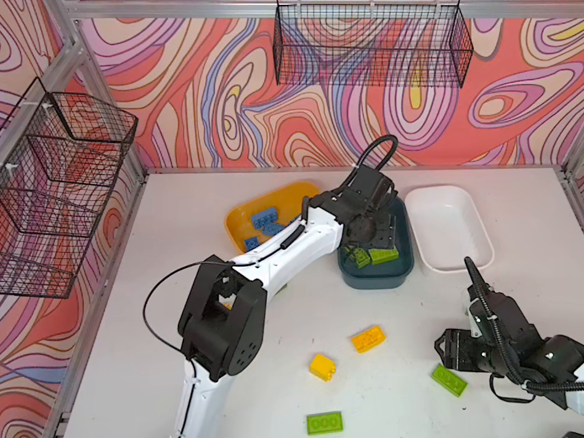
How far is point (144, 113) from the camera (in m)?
1.135
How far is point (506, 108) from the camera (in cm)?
115.8
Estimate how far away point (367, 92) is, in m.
1.119
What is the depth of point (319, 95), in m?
1.128
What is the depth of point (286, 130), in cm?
119.0
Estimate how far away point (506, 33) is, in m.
1.011
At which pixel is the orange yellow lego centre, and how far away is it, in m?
(363, 342), 0.916 m
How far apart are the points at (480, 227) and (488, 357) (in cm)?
40.6
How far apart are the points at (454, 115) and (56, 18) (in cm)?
92.1
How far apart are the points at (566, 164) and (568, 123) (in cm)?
13.6
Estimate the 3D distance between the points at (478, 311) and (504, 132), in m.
0.701
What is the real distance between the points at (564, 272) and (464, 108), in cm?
46.4
